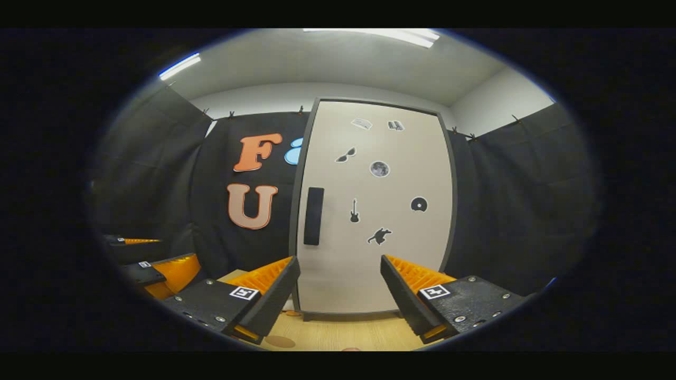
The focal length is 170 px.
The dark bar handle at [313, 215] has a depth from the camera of 12.7 inches.
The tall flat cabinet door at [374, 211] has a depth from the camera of 13.9 inches.
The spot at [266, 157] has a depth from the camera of 35.1 inches.
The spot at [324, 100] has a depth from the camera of 16.4 inches.
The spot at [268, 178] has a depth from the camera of 34.4 inches.
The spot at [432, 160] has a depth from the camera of 15.0 inches.
